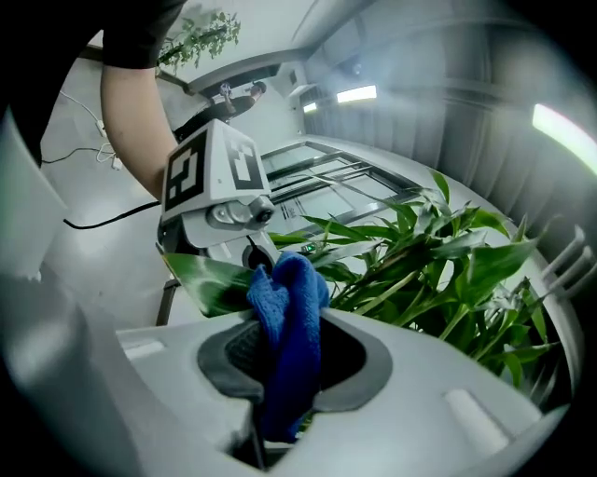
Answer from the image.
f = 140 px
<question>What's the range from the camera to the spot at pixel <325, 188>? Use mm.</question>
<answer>Roughly 1614 mm.</answer>
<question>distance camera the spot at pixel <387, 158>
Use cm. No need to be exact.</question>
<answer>The spot at pixel <387, 158> sits about 180 cm away.</answer>
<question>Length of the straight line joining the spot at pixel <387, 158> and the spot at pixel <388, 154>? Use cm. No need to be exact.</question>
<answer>roughly 28 cm</answer>
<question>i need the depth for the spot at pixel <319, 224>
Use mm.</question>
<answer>Roughly 367 mm from the viewpoint.</answer>
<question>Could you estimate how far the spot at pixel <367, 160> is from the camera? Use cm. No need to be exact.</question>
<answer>It's 173 cm away.</answer>
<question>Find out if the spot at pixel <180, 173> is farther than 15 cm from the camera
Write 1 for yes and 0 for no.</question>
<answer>0</answer>
